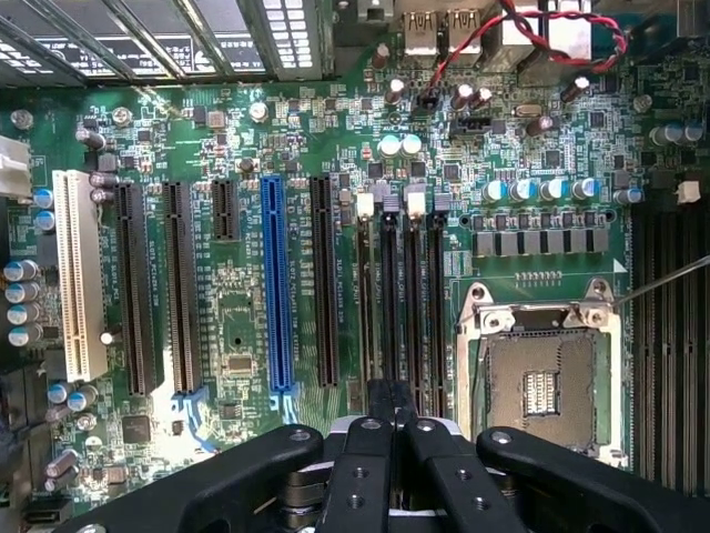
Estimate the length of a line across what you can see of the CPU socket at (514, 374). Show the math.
Physical size ≈ 7.9 cm
Endpoints: (455, 377), (622, 371)
Apparent size = √((622 - 455)² + (377 - 371)²) = 167 px
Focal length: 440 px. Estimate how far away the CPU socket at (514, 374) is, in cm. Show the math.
Distance = focal length × physical size / apparent size = 440 × 7.9 / 167 = 20.8 cm
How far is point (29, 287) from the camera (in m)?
0.186
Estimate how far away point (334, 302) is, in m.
0.192
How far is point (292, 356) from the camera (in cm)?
19.3
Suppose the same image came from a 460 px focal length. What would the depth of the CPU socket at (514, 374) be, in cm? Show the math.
Distance = focal length × physical size / apparent size = 460 × 7.9 / 167 = 21.8 cm
